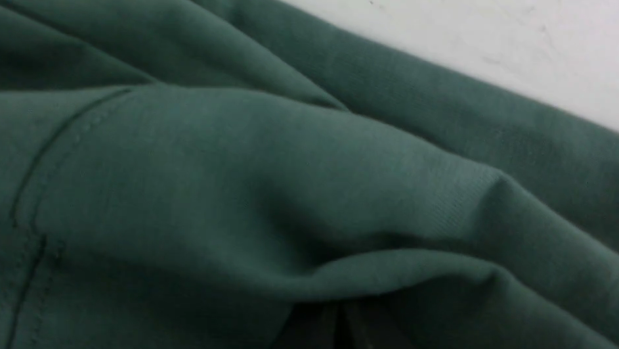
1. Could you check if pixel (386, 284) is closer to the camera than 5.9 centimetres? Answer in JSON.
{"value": false}
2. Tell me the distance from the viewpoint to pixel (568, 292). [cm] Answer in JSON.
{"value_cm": 10.9}
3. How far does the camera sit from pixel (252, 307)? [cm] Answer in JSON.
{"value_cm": 10.5}
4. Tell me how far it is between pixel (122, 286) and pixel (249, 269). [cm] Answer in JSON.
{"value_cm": 2.4}
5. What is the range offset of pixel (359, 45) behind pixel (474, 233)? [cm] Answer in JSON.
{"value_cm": 2.1}
